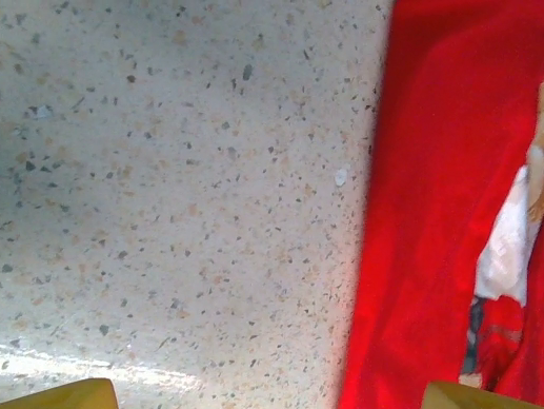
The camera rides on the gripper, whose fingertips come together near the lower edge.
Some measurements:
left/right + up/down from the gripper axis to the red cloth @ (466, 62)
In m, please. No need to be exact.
0.09 meters right / 0.07 meters up
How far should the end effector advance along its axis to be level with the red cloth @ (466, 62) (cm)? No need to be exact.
14 centimeters
